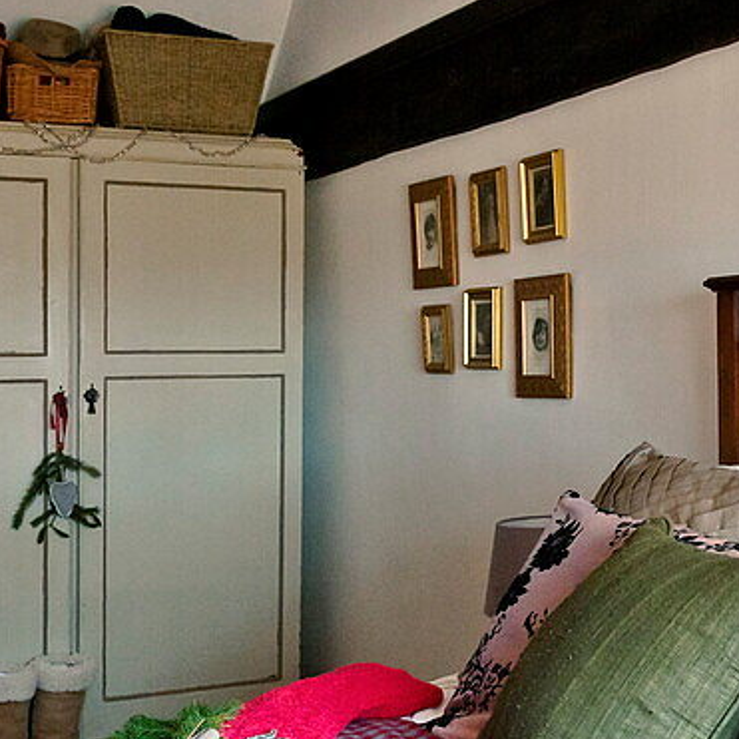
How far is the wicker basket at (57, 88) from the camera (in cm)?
378.7
